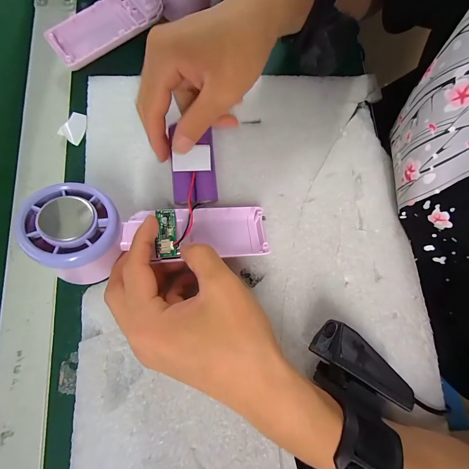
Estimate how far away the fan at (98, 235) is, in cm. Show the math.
Opposite edges: (16, 219), (268, 253)
True size ≈ 19.1 cm
Apparent size = √((268 - 16)² + (253 - 219)²) = 254 px
Focal length ≈ 260 px
Distance = focal length · true size / apparent size = 260 · 19.1 / 254 = 19.6 cm
